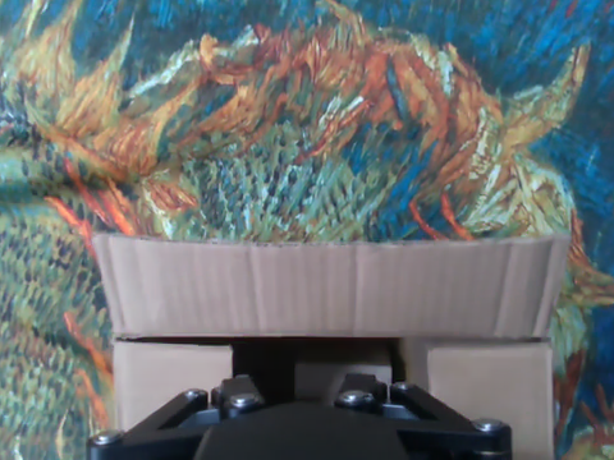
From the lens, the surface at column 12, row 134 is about 389mm away.
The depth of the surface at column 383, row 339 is 337mm.
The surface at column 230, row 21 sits 380mm from the camera.
